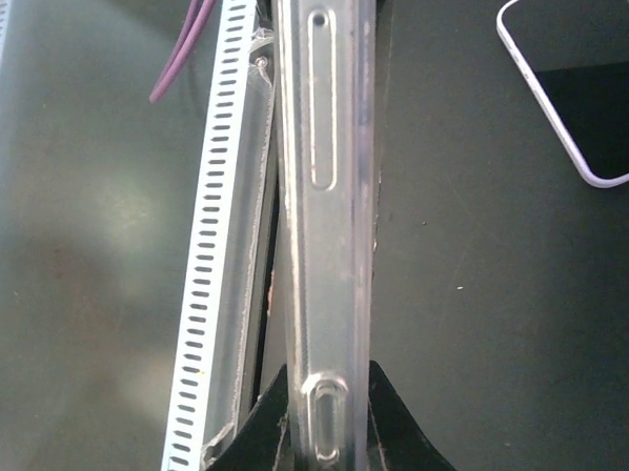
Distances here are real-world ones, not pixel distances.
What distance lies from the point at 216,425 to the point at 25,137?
0.411m

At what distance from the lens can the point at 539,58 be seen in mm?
292

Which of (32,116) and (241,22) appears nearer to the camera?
(241,22)

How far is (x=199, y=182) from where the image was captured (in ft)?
1.275

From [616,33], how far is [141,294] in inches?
17.08

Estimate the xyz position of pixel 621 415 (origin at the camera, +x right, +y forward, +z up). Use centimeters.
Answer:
(18.8, 24.7, -11.0)

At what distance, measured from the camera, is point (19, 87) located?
511 millimetres

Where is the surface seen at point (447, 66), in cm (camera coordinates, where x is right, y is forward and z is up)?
(10.3, 31.8, 13.1)

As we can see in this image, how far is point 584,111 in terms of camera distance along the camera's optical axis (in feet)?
0.896

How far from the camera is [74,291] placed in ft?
1.400

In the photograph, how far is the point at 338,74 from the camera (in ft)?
0.152

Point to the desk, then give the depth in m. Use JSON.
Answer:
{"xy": [479, 333], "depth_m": 0.282}

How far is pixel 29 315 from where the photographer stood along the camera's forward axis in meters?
0.446

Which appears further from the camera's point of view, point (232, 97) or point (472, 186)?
point (232, 97)

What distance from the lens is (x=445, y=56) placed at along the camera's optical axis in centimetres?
32.0

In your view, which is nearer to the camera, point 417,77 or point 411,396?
point 411,396

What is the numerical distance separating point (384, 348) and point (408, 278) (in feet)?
0.181

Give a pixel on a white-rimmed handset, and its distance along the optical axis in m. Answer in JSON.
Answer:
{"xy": [589, 86], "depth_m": 0.275}

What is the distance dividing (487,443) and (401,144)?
0.222 m
